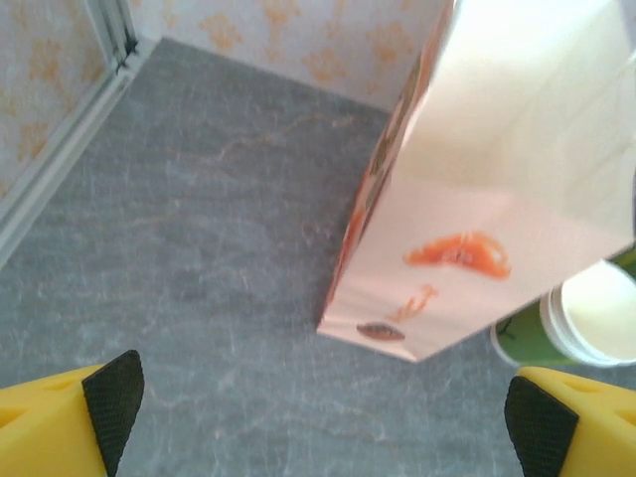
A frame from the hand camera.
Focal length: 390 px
If the camera pans steadily, which direction, right or left, keeps the paper bag at x=495, y=193 in view the longest?
Right

If the photo were flipped horizontally, which side would the cup be on, right or left?
Left

Would a gripper starting at the right edge of the image have more or less risk of hitting the cup than one at the left edge?
More

Laying a cloth over one half of the frame, left or right, which half leaves the paper bag at x=495, y=193 uncovered?
Left

